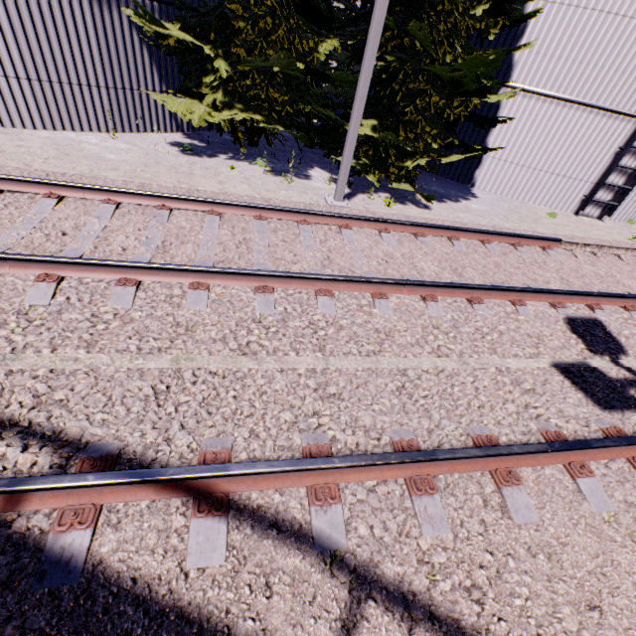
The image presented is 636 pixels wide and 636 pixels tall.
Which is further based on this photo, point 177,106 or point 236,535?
point 177,106

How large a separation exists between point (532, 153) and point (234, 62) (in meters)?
8.94

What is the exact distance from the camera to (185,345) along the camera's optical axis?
3.30m

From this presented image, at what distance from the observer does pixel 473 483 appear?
2.60 metres

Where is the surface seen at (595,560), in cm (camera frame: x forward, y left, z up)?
(233, -204, -178)

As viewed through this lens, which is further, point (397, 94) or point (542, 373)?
point (397, 94)

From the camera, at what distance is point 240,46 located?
730 centimetres

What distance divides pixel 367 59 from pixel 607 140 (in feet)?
27.7

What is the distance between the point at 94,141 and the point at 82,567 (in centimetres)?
892

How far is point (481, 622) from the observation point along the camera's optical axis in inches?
76.6

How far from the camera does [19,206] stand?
454cm

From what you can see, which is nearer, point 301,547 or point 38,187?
point 301,547

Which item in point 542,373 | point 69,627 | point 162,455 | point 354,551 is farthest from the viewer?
point 542,373

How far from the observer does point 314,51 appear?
736 centimetres

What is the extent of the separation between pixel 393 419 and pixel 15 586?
2670 mm

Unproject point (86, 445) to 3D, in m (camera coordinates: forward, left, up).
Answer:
(2.28, 1.66, -0.92)

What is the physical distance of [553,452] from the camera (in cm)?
283

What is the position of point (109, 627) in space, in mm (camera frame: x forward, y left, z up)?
(1653, 1082, -1609)

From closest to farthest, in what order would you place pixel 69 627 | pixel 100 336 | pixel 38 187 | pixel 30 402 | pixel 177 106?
pixel 69 627 < pixel 30 402 < pixel 100 336 < pixel 38 187 < pixel 177 106

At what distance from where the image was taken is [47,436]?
7.53 ft

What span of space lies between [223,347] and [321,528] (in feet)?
6.36

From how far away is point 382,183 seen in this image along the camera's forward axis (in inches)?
363

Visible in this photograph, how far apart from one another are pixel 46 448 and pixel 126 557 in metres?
0.99
